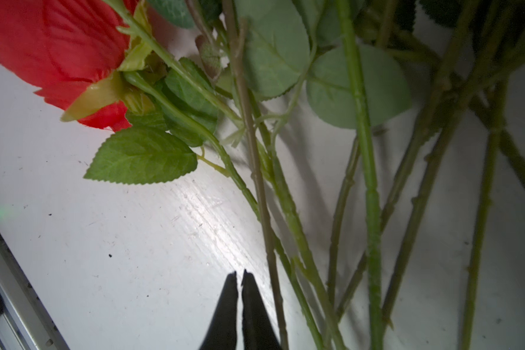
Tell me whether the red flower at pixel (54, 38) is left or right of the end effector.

left

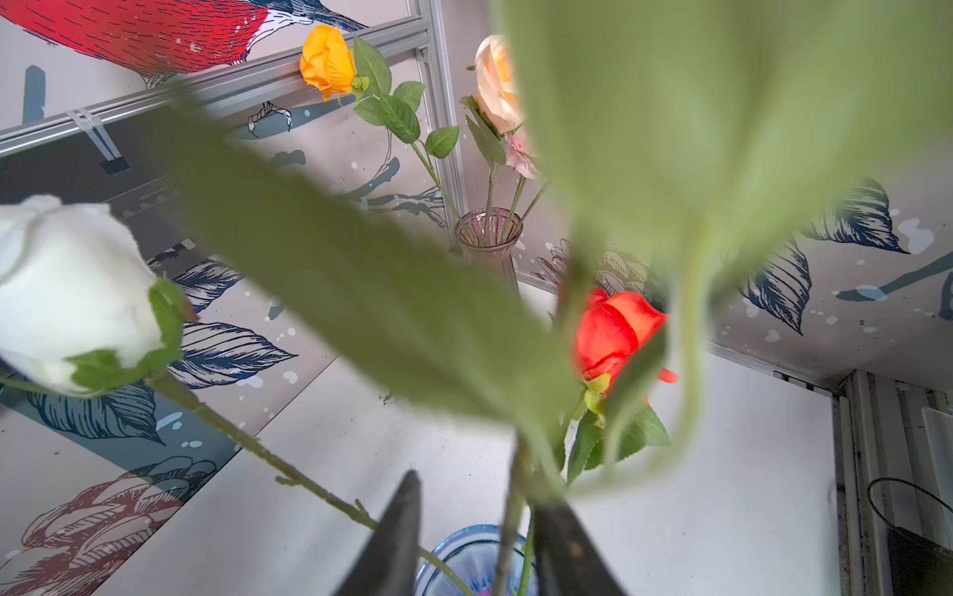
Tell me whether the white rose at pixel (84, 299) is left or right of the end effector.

left

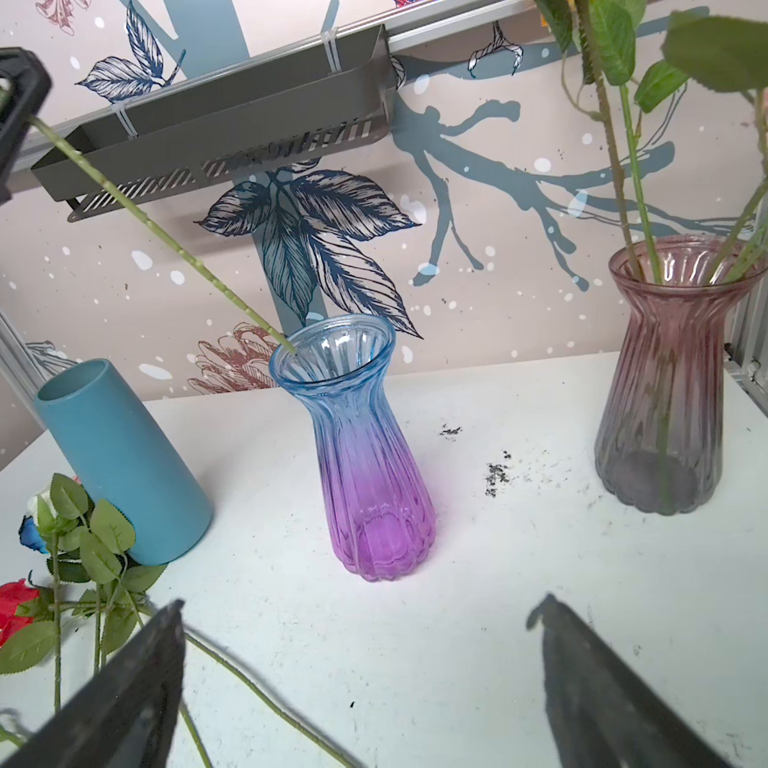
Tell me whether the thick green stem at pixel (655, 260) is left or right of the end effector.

right

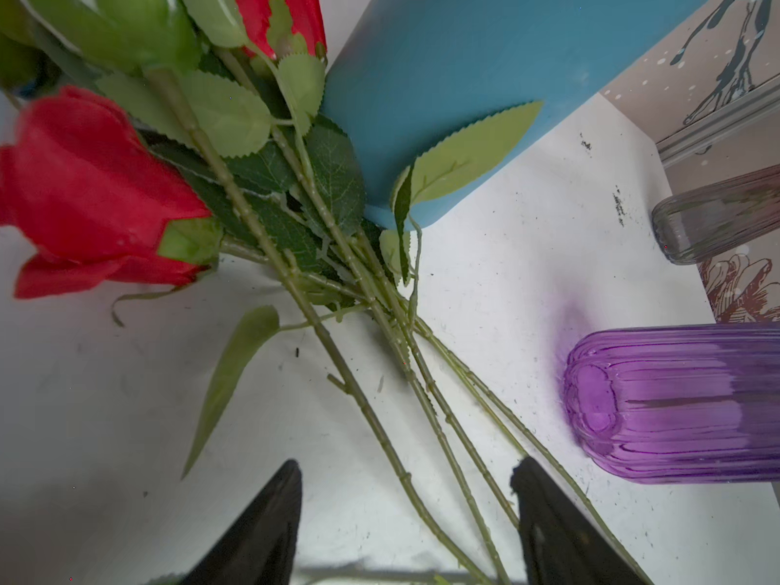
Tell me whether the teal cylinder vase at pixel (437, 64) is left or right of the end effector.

right

